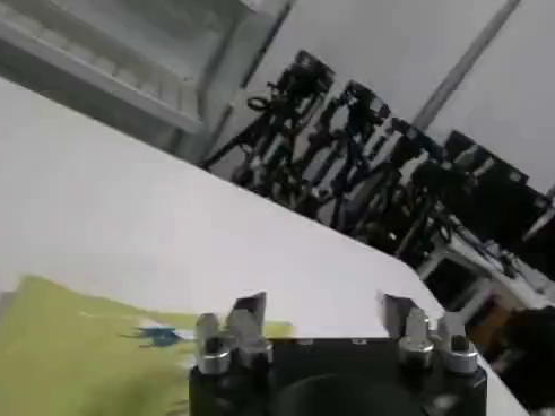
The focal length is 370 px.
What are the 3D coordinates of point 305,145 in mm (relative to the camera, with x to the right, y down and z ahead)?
(107, -230, 1372)

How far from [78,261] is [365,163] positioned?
140.8 cm

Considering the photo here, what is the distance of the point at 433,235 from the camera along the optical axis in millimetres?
1542

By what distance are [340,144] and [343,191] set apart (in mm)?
226

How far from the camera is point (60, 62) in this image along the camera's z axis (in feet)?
2.980

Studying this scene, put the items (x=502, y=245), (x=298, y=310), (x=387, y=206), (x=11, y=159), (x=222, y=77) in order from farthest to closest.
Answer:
(x=502, y=245) > (x=387, y=206) > (x=222, y=77) > (x=298, y=310) > (x=11, y=159)

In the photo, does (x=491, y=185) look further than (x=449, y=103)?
No

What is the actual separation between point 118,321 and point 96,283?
4.2cm

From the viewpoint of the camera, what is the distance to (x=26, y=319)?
0.832ft

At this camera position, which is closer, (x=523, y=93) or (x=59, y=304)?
(x=59, y=304)

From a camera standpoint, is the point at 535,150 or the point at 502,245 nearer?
the point at 502,245

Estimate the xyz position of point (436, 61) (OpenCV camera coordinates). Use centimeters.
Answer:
(78.5, -71.9, 178.3)

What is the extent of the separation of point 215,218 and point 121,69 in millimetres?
756

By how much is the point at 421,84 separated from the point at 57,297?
1908 millimetres

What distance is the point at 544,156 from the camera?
222.9cm

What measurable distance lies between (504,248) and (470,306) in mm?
361

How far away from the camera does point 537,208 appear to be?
1.640 meters

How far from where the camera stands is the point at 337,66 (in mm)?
1672

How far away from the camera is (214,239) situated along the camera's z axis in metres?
0.471

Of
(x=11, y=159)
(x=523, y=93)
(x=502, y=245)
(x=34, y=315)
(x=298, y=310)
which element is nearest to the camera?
(x=34, y=315)

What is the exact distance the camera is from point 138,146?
0.565 m

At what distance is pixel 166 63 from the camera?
130.5 centimetres

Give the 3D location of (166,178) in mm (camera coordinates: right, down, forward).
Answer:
(-154, -42, 534)
